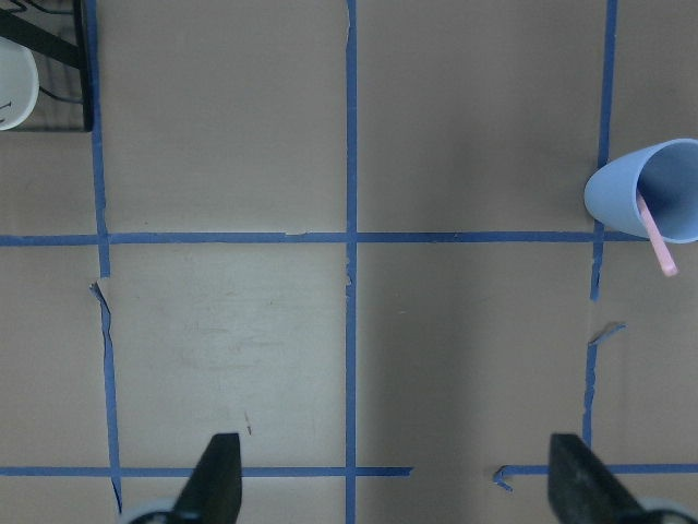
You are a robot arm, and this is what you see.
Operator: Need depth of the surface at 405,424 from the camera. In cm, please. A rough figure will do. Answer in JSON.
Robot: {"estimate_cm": 51}
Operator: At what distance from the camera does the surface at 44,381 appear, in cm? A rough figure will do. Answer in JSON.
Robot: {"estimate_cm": 50}
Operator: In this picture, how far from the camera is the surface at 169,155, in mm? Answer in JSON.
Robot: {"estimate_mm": 478}
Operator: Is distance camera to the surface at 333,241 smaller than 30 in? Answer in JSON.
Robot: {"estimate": true}
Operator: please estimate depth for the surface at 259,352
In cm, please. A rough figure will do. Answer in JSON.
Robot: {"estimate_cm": 50}
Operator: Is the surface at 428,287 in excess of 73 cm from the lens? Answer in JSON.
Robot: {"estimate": false}
